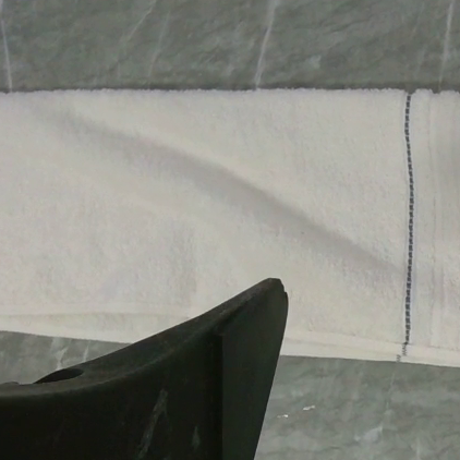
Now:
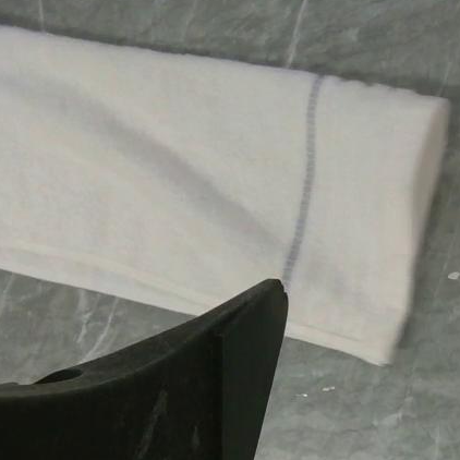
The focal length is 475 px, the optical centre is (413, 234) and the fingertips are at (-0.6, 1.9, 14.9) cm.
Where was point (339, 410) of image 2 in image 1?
[320, 428]
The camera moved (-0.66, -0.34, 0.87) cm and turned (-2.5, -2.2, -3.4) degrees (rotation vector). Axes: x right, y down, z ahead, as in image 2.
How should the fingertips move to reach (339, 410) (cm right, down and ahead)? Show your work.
In image 1: (320, 428)
Lens distortion: small
With the camera's turn undone = (320, 428) rotated by (2.5, 2.2, 3.4) degrees = (330, 398)
Parallax in y = 398 - 410 = -12 px
Pixels from centre = 398 - 234 = 164 px
Depth = (focal length × move down - pixels from centre × move ahead) / parallax = (475 × (-0.34) - 164 × 0.87) / (-12) = (-161.5 - 142.68) / (-12) = -304.18 / (-12) = 25.3 cm
Right of the camera = (x - centre x) × depth / focal length = (339 - 413) × 25.3 / 475 = -3.9 cm
Down from the camera = (y - centre y) × depth / focal length = (410 - 234) × 25.3 / 475 = 9.4 cm
Offset = (right, down, depth) - fingertips = (-3.9, 9.4, 25.3) - (-0.6, 1.9, 14.9) = (-3.3, 7.5, 10.4) cm
If I closed now, would that point be between the fingertips? no
